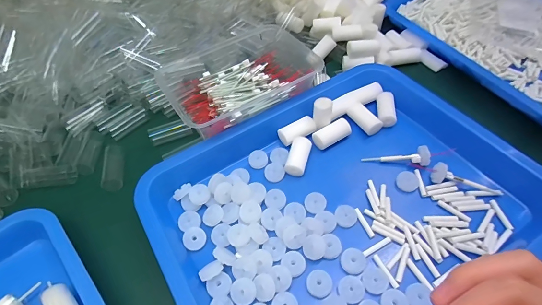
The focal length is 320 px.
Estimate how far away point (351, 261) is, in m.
0.275
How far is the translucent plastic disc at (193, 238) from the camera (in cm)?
29.9
